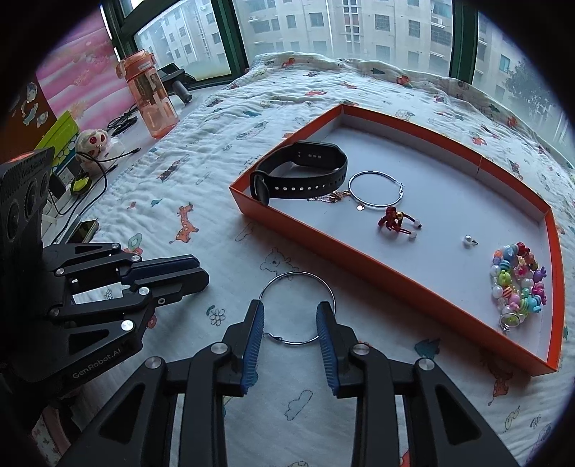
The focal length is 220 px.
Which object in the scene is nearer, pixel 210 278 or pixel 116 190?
pixel 210 278

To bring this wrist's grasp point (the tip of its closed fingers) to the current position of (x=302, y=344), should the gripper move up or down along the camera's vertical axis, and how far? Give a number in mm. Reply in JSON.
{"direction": "down", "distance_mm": 22}

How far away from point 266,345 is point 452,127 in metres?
0.389

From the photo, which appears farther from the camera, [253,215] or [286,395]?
[253,215]

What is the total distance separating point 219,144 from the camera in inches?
10.66

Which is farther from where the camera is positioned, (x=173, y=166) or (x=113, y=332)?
(x=173, y=166)

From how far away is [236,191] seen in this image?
0.161 m

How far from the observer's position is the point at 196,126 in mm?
327

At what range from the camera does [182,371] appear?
6.8 centimetres

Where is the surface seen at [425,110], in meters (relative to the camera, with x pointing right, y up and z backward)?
(0.234, 0.237, -0.269)

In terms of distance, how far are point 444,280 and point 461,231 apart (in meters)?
0.055

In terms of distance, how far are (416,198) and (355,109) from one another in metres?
0.144

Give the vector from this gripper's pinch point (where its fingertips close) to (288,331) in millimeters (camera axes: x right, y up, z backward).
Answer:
(-1, -15, -2)

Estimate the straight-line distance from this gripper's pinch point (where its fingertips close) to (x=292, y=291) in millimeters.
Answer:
18

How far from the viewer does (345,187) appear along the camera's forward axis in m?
0.189

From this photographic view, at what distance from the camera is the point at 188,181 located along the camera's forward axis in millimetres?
234

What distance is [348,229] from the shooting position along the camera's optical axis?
0.542ft

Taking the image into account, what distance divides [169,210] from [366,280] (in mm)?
202

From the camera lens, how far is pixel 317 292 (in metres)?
0.142

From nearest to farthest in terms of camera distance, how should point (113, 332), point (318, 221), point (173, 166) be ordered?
1. point (113, 332)
2. point (318, 221)
3. point (173, 166)

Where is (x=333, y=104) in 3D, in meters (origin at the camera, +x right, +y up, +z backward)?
(0.071, 0.231, -0.294)

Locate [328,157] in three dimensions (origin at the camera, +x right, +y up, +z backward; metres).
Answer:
(0.037, 0.085, -0.192)

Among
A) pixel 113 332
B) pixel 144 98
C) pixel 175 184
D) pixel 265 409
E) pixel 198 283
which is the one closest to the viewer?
pixel 113 332

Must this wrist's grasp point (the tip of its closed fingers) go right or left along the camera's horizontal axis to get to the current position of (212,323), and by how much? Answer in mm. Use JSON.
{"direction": "left", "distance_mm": 53}

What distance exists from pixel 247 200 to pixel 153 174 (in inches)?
8.54

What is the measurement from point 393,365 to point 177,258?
14.9 cm

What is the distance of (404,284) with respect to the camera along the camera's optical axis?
4.38 inches
